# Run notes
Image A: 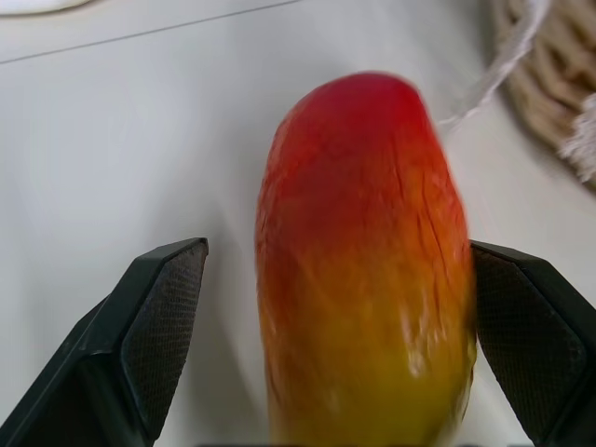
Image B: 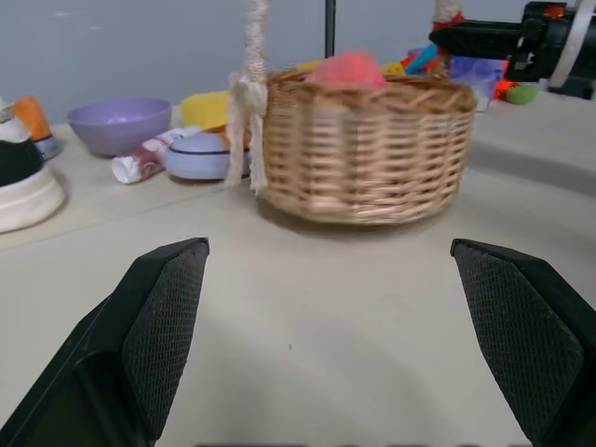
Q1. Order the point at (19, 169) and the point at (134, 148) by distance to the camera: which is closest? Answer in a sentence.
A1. It's the point at (19, 169).

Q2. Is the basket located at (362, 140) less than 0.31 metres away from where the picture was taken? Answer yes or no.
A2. yes

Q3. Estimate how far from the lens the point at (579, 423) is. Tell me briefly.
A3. About 0.060 metres from the camera.

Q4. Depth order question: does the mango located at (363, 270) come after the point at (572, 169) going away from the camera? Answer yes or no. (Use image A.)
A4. no

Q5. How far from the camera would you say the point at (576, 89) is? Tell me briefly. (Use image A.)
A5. Roughly 0.122 metres.

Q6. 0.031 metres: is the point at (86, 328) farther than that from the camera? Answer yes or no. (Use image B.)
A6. yes

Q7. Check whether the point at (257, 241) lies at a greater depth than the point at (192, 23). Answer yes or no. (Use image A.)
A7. no

